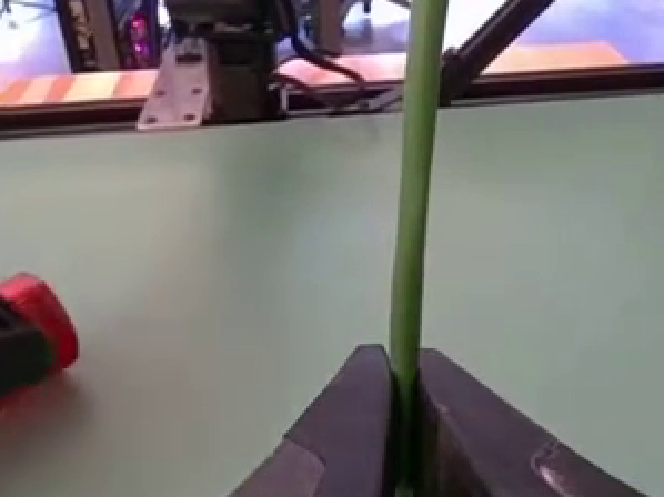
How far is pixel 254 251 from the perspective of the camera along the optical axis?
436mm

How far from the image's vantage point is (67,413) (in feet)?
1.106

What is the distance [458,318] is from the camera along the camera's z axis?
0.380 metres

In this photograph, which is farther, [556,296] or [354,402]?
[556,296]

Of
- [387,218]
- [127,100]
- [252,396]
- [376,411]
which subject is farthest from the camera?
[127,100]

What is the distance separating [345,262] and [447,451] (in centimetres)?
34.6

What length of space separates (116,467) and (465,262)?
21.9 centimetres

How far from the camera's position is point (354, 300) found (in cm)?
39.6

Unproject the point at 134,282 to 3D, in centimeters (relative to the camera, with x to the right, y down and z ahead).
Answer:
(-11.4, 2.0, 41.7)

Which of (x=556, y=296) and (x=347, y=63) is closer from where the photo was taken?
(x=556, y=296)

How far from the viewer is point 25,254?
44.3cm

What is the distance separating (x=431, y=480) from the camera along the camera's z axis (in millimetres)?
84

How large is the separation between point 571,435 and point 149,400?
19.4 cm

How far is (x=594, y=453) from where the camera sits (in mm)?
306

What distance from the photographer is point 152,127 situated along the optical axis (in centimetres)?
55.9

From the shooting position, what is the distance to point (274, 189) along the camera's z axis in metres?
0.491

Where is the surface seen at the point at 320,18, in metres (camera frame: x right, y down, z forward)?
(-0.031, -0.640, 2.015)

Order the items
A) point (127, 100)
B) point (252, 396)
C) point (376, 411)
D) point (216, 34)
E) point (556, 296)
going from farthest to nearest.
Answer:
point (127, 100)
point (216, 34)
point (556, 296)
point (252, 396)
point (376, 411)

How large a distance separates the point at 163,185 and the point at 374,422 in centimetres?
44.2

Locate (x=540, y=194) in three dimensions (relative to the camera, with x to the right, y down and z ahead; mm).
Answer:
(137, -36, 474)

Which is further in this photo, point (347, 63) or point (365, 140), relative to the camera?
point (347, 63)

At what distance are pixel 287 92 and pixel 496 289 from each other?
10.46 inches

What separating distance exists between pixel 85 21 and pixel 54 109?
1911 millimetres
